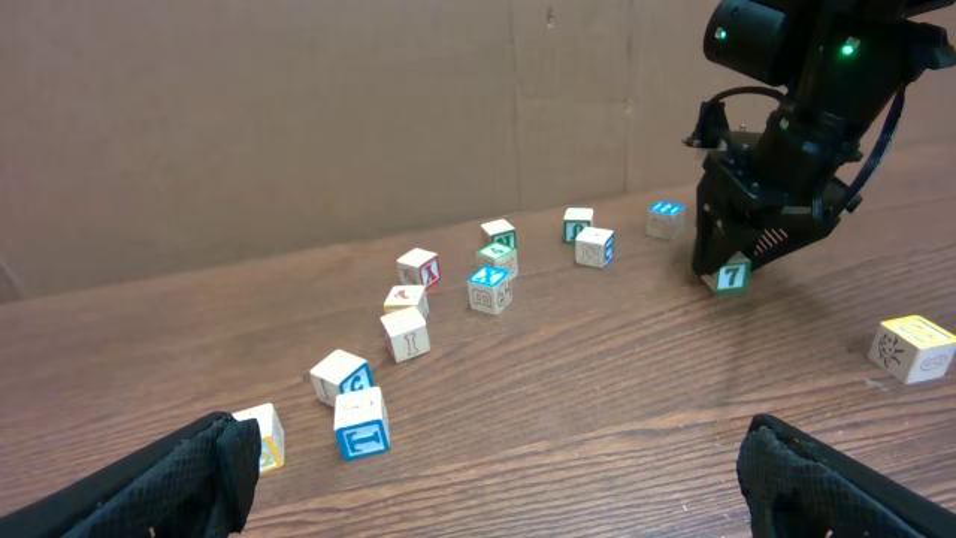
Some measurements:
After rotating the image a quarter turn to the right, would the wooden cube at (339, 374) sit below or above the lettered cube at (914, 345)?
=> Above
If the wooden cube at (339, 374) should be pushed away from the lettered cube at (914, 345), do the fingers go on its left or right side in the camera image?
=> Right
